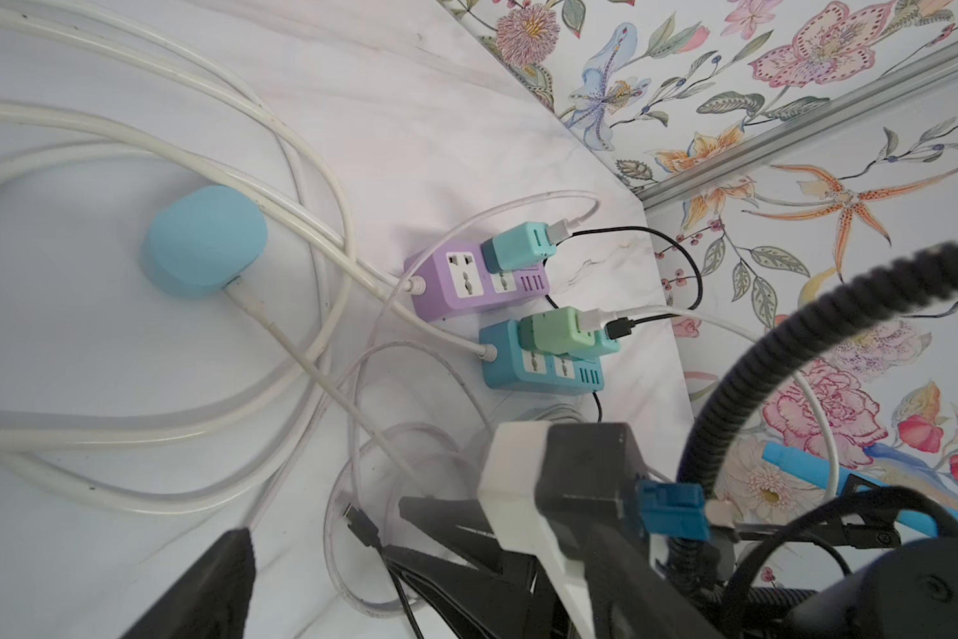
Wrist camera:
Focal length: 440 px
Q1. How long is the teal charger seen at (205, 239) please?
A1. 6.0 centimeters.

Q2. Estimate how far from the lens the teal charger seen at (205, 239) is.
A2. 20.3 centimeters.

Q3. distance camera the purple power strip seen at (464, 290)
A3. 32.3 centimeters.

